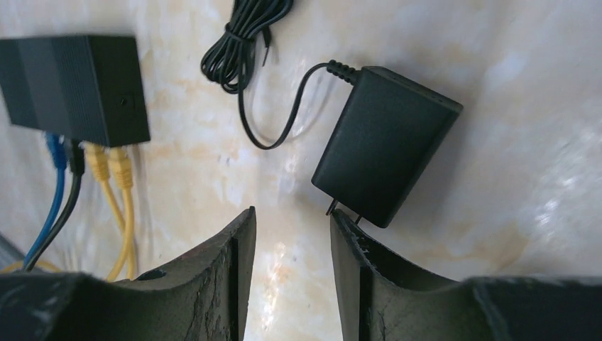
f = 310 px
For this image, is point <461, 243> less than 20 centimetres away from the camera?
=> yes
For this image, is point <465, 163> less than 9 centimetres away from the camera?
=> no
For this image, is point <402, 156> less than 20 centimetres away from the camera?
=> yes
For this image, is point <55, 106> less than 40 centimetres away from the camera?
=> yes
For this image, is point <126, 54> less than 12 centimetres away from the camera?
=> no
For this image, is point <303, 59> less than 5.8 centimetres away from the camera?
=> no
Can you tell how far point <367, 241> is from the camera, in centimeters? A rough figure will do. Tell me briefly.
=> Roughly 10 centimetres.
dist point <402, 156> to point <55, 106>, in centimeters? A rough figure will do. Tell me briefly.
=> 23 centimetres
